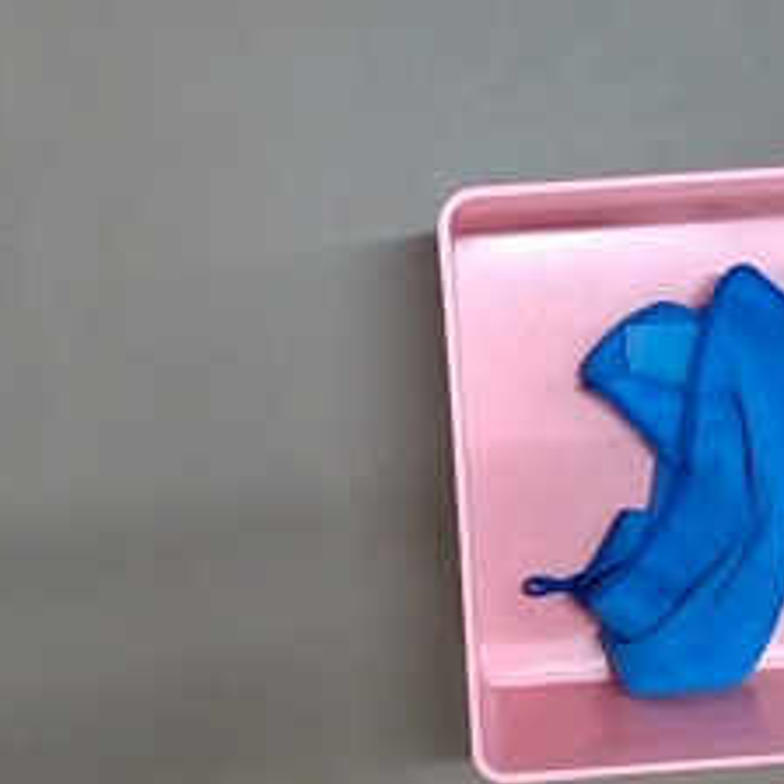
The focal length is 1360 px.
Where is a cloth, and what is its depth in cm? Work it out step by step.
Location: (743, 397)
Endpoints: (606, 645), (779, 289)
Span in the image = √((779 - 606)² + (645 - 289)²) = 396 px
Real span ≈ 17.8 cm
Distance from the camera = focal length × real span / span in the image = 1360 × 17.8 / 396 = 61.1 cm
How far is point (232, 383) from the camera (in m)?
0.631
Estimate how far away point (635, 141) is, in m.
0.609
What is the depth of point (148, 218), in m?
0.619
